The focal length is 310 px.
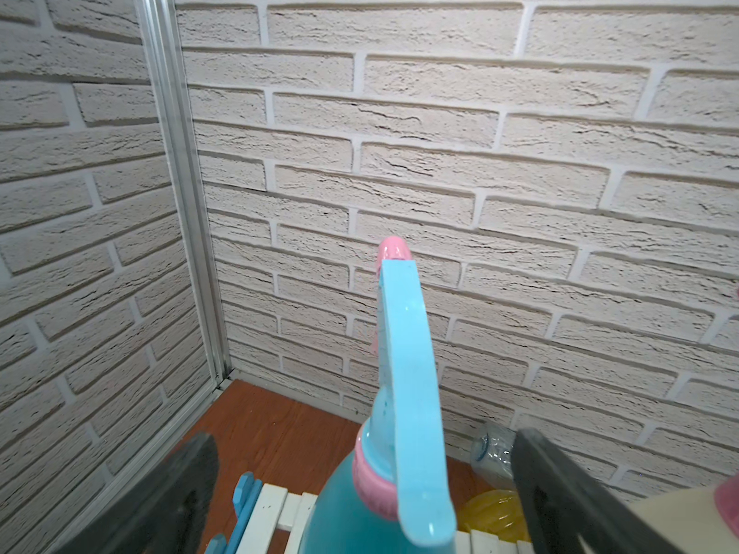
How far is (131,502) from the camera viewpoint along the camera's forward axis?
68mm

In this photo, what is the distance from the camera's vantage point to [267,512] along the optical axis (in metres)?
0.231

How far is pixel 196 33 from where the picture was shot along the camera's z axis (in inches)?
17.24

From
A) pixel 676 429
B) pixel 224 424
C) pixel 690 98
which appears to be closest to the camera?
pixel 690 98

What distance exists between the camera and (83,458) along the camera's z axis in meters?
0.470

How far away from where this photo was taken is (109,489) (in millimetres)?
524

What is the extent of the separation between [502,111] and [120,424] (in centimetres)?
72.2

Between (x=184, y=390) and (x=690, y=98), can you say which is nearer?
(x=690, y=98)

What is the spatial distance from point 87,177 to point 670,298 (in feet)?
2.523

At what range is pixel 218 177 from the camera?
0.527 m

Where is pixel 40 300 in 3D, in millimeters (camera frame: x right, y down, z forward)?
(-407, 27, 382)

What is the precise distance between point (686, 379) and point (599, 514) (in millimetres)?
542

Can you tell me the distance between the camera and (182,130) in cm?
49.6

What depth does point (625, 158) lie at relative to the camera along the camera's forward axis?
34.9 cm

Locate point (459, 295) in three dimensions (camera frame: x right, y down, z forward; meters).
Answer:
(0.138, 0.026, 0.481)

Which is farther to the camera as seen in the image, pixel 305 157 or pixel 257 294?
pixel 257 294

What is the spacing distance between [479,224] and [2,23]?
1.846ft
